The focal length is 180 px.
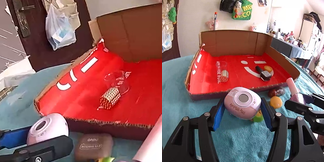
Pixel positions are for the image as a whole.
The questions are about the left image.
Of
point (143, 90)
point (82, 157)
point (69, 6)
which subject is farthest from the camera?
point (69, 6)

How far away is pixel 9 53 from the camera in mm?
872

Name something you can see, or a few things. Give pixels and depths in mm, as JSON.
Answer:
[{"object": "pale pink cap", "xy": [160, 139], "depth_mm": 101}, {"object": "brown tin", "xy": [94, 148], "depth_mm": 210}]

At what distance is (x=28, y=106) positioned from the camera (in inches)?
18.09

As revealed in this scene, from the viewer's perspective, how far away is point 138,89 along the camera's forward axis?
31.5 centimetres

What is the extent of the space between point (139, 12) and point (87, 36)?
47.65 inches

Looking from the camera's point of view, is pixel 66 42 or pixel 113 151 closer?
pixel 113 151

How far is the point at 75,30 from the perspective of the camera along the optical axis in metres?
1.423

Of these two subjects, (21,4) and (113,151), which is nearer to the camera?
(113,151)

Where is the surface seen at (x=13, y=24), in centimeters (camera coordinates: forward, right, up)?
(89.0, -37.1, 31.0)

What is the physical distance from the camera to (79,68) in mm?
396

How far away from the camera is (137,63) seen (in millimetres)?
426

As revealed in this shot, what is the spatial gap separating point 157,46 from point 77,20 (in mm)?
1125

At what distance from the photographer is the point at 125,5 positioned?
4.517 feet

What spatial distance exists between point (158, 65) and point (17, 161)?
353 mm

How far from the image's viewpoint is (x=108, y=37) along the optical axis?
45.5 cm

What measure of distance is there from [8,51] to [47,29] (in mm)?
359

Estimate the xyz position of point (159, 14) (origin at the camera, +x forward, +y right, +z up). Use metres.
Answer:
(0.350, 0.158, 0.153)
